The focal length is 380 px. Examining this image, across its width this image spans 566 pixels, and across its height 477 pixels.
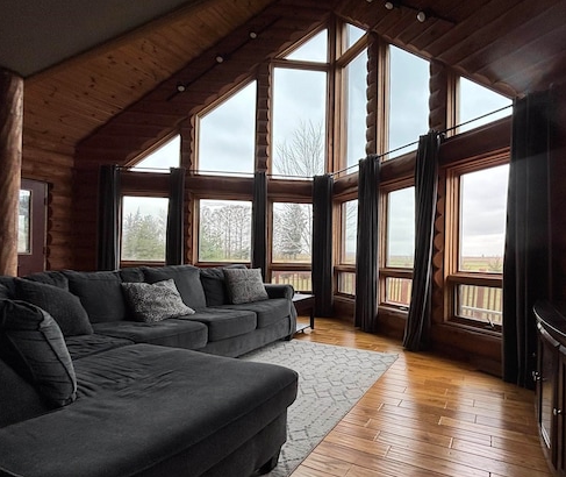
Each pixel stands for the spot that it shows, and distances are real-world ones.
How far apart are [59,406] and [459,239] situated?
390 centimetres

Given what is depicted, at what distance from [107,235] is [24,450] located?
17.4ft

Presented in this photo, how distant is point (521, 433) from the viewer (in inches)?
84.5

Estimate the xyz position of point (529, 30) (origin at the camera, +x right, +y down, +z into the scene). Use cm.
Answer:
(199, -167, 314)

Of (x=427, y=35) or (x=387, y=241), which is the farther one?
(x=387, y=241)

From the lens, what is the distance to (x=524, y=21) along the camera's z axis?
10.4 ft

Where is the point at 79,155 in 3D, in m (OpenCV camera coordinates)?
(-3.19, -1.30, 6.03)

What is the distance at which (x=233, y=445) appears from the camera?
4.41 feet

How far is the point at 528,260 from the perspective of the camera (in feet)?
9.85

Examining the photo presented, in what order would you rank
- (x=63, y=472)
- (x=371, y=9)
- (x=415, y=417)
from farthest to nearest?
(x=371, y=9)
(x=415, y=417)
(x=63, y=472)

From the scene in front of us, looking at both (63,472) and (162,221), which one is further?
(162,221)

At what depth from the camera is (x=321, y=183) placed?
5887 mm

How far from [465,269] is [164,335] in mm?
3070

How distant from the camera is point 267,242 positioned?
243 inches

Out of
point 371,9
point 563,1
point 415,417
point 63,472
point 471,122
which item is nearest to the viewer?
point 63,472

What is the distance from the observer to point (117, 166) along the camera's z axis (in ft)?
19.6

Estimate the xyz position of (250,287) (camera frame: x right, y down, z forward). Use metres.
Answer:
(-0.37, 0.57, 4.31)

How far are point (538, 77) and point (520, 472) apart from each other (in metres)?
2.94

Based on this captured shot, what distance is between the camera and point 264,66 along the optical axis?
6.37 metres

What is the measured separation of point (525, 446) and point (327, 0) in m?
5.98

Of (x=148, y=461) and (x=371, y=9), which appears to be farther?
(x=371, y=9)

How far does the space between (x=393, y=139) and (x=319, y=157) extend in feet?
4.72

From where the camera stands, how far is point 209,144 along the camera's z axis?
6.33 m
